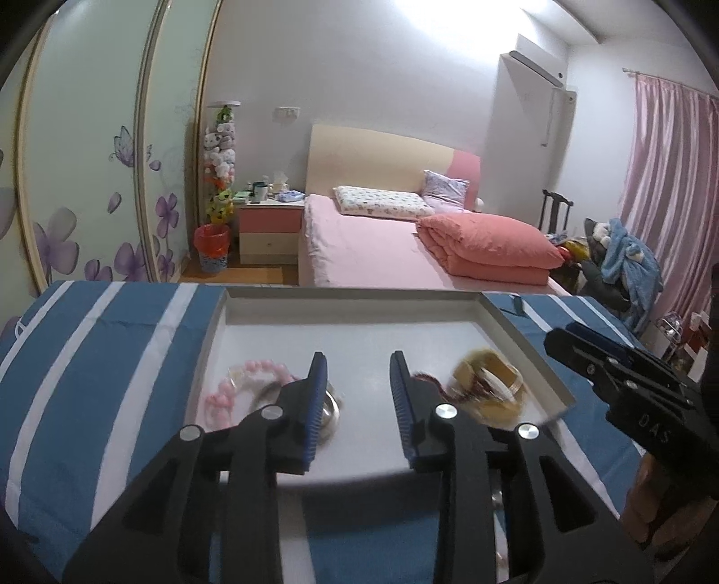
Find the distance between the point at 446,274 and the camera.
122 cm.

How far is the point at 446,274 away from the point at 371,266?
35 cm.

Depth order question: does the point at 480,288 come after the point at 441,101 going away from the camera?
Nope.

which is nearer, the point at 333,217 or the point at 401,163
The point at 333,217.

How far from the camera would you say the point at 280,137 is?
177 cm.

